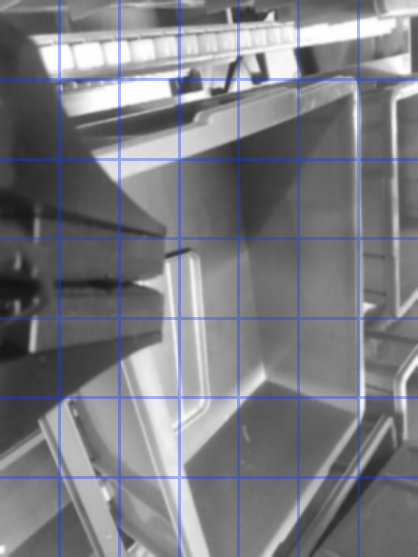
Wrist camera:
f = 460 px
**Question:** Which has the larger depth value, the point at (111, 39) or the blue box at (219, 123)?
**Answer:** the point at (111, 39)

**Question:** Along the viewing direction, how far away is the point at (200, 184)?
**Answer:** 0.557 m

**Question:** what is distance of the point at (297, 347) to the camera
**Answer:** 0.685 m

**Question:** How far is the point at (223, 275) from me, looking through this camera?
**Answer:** 0.629 m

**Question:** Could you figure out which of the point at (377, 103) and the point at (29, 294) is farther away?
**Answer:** the point at (377, 103)

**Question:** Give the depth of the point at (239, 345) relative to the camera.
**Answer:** 0.677 m

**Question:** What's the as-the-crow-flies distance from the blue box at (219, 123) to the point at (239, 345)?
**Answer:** 0.408 m

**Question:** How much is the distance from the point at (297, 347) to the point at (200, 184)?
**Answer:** 0.287 m

